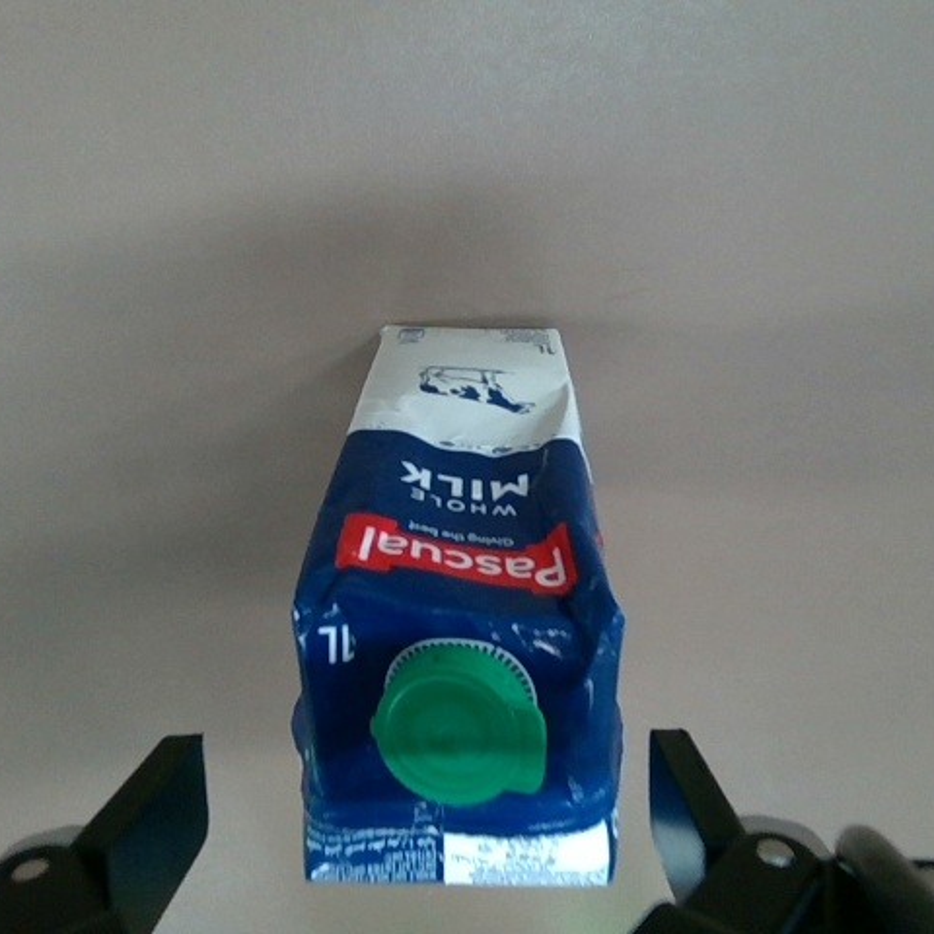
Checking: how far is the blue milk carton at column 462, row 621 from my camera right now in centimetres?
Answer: 15.7 cm.
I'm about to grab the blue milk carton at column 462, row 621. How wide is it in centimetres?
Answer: 6.9 cm.
